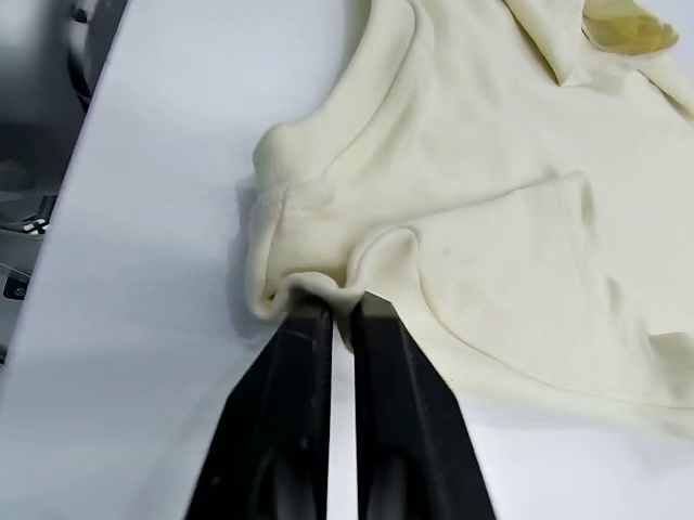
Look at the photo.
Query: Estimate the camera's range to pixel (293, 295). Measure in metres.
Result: 0.09 m
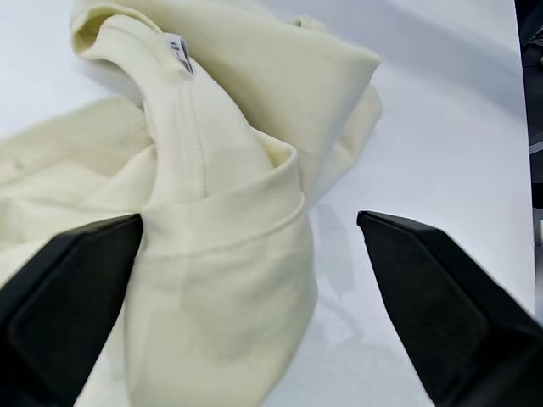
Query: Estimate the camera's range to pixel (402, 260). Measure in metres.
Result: 0.07 m
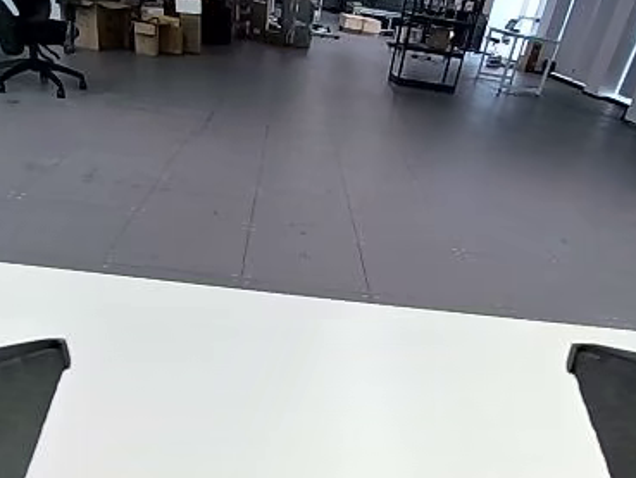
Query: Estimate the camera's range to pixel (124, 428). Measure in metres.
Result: 0.28 m
